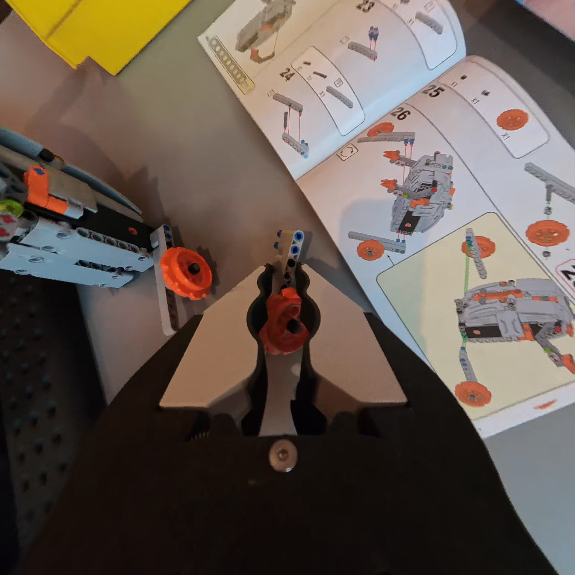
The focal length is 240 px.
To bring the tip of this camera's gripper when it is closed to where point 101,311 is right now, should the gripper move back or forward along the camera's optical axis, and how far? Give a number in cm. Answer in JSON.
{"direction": "forward", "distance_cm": 6.6}

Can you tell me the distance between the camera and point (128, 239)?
176mm

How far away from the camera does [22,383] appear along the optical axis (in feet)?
0.68

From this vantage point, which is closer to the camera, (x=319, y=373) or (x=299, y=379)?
(x=319, y=373)

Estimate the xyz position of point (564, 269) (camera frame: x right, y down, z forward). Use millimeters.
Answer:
(138, -9, 120)

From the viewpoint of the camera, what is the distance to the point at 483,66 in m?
0.14

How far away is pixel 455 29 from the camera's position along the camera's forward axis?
0.14 m

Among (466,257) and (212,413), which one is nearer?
(212,413)

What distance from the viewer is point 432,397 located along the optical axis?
2.56 inches

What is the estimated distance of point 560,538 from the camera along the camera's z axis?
11.0 cm

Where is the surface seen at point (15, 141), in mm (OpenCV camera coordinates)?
(-155, -83, 137)

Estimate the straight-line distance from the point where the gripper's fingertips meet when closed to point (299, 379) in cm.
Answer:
7.3

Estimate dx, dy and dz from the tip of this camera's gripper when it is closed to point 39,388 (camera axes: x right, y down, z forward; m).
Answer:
(-0.204, 0.097, 0.047)

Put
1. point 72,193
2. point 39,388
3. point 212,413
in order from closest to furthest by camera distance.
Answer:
point 212,413
point 72,193
point 39,388

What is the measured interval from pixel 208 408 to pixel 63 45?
13.33 inches

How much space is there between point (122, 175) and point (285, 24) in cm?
18.9

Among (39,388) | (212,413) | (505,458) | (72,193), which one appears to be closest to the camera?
(212,413)

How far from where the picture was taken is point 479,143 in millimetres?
133

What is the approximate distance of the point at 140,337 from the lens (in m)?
0.20

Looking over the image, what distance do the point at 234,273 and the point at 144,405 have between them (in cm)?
12.5

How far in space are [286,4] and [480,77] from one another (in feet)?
0.53

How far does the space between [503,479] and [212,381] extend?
0.504ft

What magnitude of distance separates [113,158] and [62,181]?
4.91 inches

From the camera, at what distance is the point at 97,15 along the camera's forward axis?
8.19 inches

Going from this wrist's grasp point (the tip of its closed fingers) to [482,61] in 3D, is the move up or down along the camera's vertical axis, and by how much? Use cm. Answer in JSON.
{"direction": "up", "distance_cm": 11.6}

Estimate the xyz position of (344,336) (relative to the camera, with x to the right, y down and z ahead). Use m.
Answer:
(0.020, 0.017, 0.085)
